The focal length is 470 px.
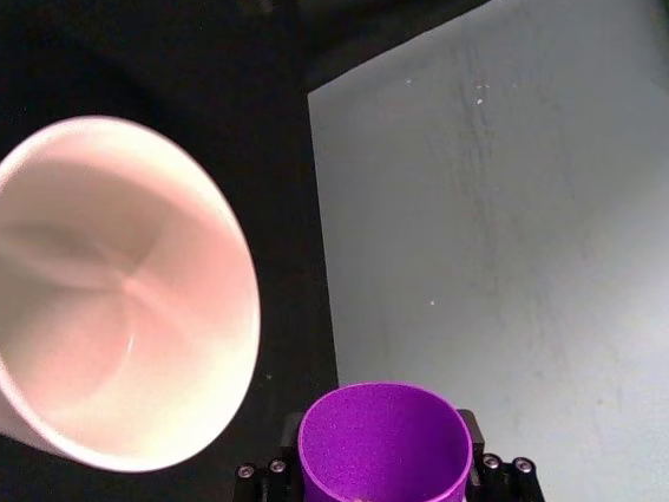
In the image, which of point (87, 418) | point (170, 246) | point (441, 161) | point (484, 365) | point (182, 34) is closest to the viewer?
point (87, 418)

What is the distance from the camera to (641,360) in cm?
60.3

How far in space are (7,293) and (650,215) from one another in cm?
72.8

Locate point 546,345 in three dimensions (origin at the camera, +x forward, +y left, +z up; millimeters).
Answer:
(656, -306, -136)

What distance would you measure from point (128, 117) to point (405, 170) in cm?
57.5

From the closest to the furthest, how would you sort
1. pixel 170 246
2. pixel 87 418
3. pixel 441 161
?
pixel 87 418
pixel 170 246
pixel 441 161

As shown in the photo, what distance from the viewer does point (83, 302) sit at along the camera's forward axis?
229 mm

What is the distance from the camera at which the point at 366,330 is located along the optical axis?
78.6 centimetres

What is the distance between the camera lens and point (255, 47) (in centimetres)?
47.3

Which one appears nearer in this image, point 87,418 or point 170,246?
point 87,418

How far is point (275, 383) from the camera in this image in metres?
0.37

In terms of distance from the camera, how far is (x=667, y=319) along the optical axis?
1.967 feet

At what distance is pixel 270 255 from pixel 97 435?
23.6cm

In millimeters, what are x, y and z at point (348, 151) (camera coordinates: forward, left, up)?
(874, -27, 186)

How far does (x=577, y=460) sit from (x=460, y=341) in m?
0.22

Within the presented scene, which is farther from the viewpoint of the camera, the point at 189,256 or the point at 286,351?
the point at 286,351

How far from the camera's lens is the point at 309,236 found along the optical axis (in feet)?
1.58

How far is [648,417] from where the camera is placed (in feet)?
1.92

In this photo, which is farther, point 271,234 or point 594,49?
point 594,49

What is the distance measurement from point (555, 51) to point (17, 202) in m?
0.79

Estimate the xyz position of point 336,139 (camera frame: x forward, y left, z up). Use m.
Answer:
(0.891, -0.005, 0.212)

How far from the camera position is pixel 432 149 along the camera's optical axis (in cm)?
79.8

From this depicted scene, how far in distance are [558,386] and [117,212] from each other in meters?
0.63
